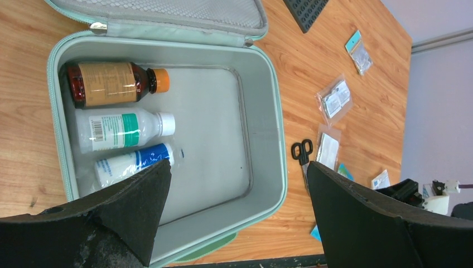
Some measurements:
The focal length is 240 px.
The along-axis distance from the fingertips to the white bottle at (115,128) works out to 7.8 cm.
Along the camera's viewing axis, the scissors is 48.2 cm out.
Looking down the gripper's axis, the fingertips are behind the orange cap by 15.0 cm.
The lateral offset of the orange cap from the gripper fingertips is 9.1 cm left.
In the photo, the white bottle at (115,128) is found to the left of the gripper.
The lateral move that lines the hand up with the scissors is 11.8 cm right.
